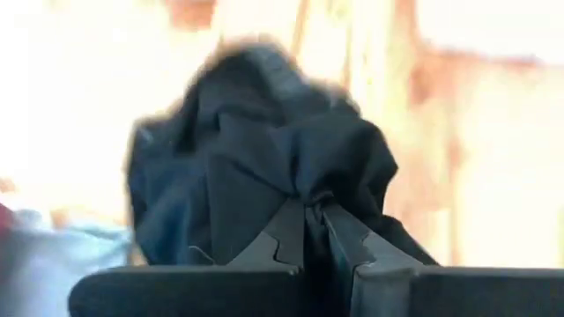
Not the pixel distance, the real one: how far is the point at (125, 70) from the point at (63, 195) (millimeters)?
111

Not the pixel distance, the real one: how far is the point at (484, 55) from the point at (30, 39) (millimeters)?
406

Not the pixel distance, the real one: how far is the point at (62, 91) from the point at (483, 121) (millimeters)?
363

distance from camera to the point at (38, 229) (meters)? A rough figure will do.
0.19

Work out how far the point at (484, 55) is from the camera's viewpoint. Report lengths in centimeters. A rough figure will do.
27

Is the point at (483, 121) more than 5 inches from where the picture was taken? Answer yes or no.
Yes.

